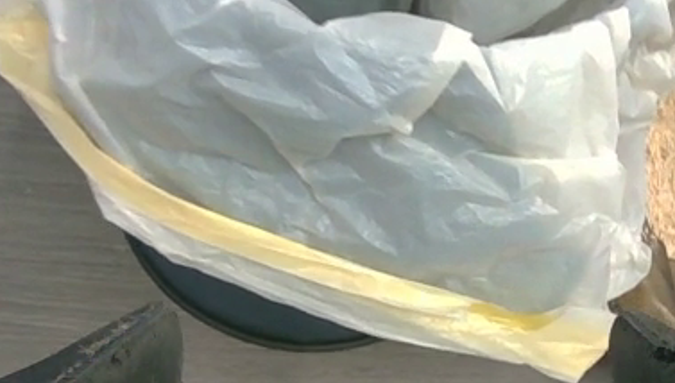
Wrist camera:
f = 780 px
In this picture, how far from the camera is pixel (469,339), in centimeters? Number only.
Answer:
26.8
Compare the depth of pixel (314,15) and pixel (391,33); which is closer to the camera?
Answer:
pixel (391,33)
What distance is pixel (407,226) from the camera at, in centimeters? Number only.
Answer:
24.8
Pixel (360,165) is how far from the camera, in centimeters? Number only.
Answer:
24.5
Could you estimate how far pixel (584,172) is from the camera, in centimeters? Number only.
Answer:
24.5
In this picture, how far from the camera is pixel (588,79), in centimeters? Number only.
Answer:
23.3
